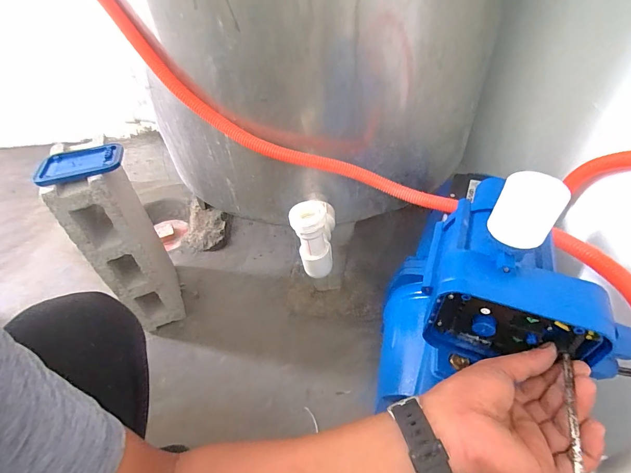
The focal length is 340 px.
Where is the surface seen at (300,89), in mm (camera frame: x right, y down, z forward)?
(-21, -212, 484)

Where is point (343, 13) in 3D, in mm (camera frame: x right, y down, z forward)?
(33, -261, 394)

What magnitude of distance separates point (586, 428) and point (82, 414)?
0.380 metres

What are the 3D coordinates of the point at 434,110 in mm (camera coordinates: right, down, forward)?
(196, -209, 558)

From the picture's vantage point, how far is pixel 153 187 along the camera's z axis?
1361 mm

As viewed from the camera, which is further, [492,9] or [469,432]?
[492,9]

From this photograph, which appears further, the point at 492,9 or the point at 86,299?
the point at 492,9

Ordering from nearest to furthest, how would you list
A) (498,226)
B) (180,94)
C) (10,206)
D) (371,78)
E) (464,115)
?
1. (498,226)
2. (371,78)
3. (180,94)
4. (464,115)
5. (10,206)

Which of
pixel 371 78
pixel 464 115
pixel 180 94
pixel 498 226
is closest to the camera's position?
pixel 498 226

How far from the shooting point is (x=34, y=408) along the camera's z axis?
23.3 cm

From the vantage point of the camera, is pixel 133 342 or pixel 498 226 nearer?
pixel 498 226

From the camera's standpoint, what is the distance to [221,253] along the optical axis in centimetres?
100.6

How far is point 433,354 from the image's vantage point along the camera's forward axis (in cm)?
40.7

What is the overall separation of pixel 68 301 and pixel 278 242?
0.670 meters

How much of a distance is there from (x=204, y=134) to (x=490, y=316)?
0.538 metres

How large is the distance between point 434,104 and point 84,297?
1.829ft

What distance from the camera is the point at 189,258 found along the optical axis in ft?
3.291

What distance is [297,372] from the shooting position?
2.352ft

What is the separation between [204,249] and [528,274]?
35.26 inches

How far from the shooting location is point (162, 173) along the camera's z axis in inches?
55.50

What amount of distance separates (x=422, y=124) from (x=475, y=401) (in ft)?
1.448

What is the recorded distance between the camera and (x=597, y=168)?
16.67 inches

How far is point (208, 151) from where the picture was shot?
63.4 cm
